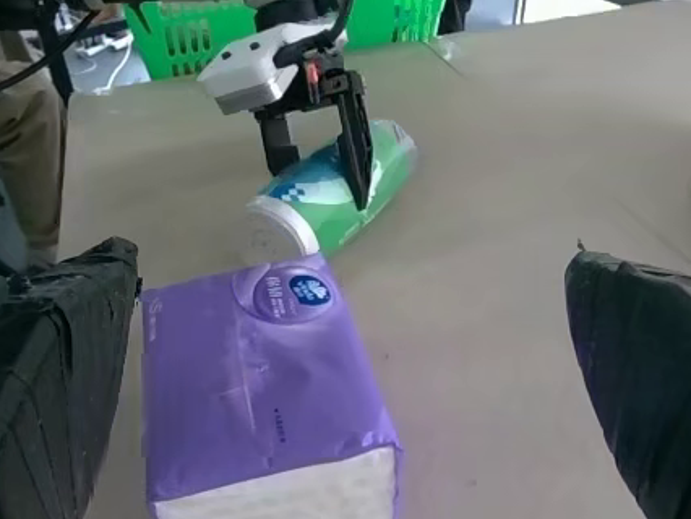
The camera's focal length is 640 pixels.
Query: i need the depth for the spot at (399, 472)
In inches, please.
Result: 9.4 inches
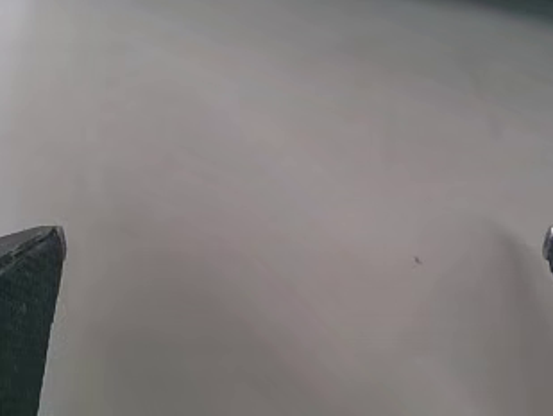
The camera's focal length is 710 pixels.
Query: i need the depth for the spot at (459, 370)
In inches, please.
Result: 4.1 inches
